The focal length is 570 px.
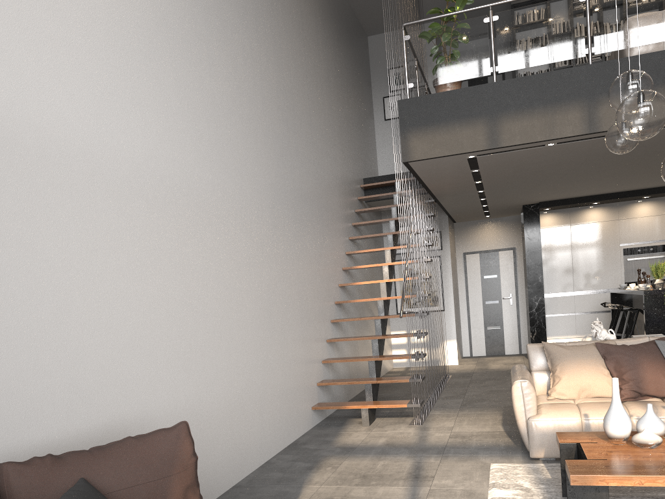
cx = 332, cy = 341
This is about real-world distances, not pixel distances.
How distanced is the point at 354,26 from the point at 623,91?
7323mm

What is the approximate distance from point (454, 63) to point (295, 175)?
6.27 ft

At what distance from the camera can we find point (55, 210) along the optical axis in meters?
2.79

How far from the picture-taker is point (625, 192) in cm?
888

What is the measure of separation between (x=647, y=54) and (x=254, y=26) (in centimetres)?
351

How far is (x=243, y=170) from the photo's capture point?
488 cm

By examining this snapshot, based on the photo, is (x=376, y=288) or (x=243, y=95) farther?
(x=376, y=288)

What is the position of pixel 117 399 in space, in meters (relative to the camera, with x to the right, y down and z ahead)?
(-1.19, 0.32, 3.15)

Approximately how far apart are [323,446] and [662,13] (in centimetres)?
485

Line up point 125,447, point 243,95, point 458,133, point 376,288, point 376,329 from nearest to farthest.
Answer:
point 125,447, point 243,95, point 458,133, point 376,329, point 376,288

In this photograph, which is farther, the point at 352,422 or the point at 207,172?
the point at 352,422

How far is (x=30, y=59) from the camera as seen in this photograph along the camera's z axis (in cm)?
270

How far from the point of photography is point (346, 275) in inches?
308

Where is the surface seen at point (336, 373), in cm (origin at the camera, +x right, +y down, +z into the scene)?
(4, 39, 709)

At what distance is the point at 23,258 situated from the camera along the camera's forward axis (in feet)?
8.50

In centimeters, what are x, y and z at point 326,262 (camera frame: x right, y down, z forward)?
(-8, -97, 698)

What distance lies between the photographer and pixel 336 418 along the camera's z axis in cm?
654

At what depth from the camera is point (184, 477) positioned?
2.34 meters

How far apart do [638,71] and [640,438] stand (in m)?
1.99

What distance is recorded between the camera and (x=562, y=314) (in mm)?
9737

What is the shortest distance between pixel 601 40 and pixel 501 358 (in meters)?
6.23

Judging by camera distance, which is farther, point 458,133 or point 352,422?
point 352,422

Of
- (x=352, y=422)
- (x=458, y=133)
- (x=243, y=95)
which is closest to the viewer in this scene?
(x=243, y=95)
